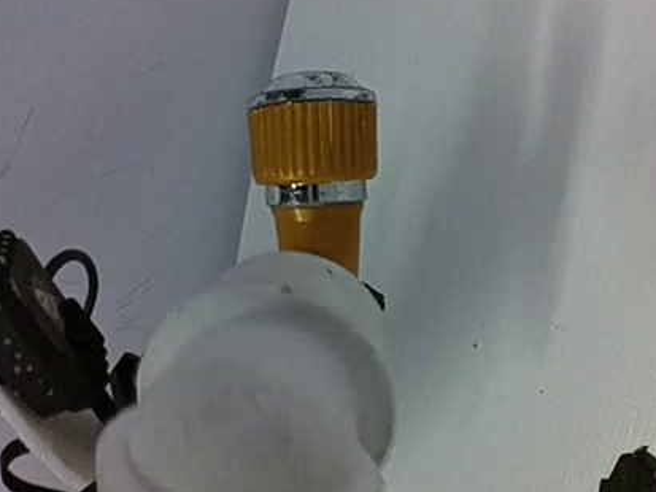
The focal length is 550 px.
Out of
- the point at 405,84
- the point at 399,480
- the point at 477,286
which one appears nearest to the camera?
the point at 477,286

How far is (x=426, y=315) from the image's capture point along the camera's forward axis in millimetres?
382

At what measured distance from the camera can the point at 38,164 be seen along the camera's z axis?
1.619 feet

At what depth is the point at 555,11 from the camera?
31.2 centimetres

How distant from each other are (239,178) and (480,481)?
428 mm

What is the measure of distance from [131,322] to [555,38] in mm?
499

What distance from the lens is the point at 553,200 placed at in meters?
0.306

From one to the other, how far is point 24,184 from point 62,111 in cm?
8.2

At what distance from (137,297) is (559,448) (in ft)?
1.488

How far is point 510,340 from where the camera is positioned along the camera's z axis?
323mm

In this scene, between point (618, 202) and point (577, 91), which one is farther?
point (577, 91)

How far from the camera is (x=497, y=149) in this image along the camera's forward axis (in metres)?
0.344

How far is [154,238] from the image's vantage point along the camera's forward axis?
578 millimetres

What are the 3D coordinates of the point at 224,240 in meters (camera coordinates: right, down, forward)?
(-0.120, -0.006, 0.627)

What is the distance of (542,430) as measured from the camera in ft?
0.975

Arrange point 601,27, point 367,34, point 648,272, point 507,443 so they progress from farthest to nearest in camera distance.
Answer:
point 367,34, point 507,443, point 601,27, point 648,272

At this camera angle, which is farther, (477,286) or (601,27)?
(477,286)

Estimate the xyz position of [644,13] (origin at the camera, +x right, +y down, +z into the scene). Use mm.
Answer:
(182, -135, 261)

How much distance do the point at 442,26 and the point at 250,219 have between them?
31.4cm

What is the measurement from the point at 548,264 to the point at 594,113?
0.094m

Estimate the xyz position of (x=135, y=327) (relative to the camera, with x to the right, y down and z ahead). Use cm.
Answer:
(-21.4, 9.1, 58.0)

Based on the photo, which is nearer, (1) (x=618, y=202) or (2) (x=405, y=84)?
(1) (x=618, y=202)

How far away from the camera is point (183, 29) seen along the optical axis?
554 millimetres
